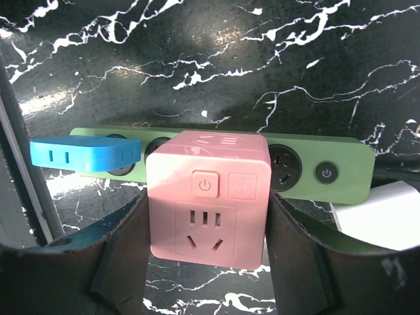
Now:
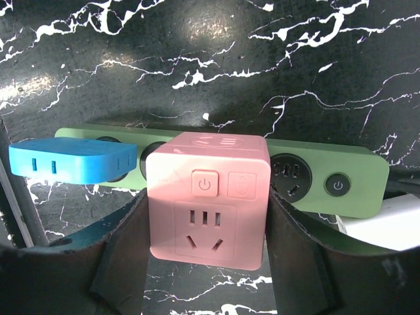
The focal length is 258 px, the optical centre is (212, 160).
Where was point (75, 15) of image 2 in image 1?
[86, 28]
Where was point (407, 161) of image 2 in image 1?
[397, 149]
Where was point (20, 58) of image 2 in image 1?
[40, 68]
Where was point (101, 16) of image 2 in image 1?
[109, 28]
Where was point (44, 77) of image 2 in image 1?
[61, 84]
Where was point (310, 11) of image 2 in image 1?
[296, 12]
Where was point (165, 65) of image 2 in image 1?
[166, 68]
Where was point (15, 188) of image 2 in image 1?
[36, 186]
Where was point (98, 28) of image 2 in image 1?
[107, 38]
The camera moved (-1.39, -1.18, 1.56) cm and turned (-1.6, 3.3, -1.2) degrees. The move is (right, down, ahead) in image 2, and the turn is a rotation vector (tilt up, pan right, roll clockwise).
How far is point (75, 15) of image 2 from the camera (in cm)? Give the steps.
Match in image 1: (86, 28)
Lens distortion: small
With the camera's turn undone = (86, 28) rotated by (1.6, -3.3, 1.2) degrees = (68, 12)
Parallax in x = 68 - 75 = -7 px, too small to triangulate
Estimated depth ~ 20.8 cm
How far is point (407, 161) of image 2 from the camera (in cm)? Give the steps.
Match in image 1: (397, 149)
Lens distortion: small
With the camera's turn undone = (397, 149) rotated by (1.6, -3.3, 1.2) degrees = (376, 146)
Parallax in x = 376 - 407 = -31 px
Pixels from centre = 376 - 212 = 164 px
Depth = (focal length * move right - pixels from centre * move ahead) / parallax = (258 * (-1.39) - 164 * 1.56) / (-31) = (-358.62 - 255.84) / (-31) = -614.46 / (-31) = 19.8 cm
